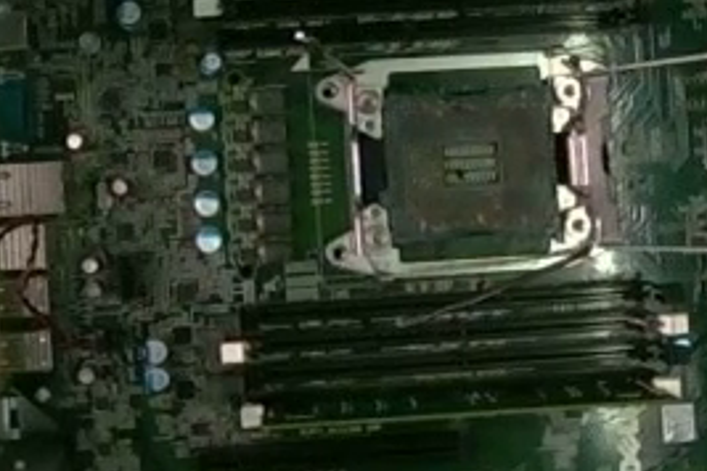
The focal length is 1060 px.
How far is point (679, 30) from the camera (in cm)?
36.9
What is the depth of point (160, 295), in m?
0.36
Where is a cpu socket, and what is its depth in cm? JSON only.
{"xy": [477, 173], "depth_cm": 36.3}
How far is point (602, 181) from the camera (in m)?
0.36
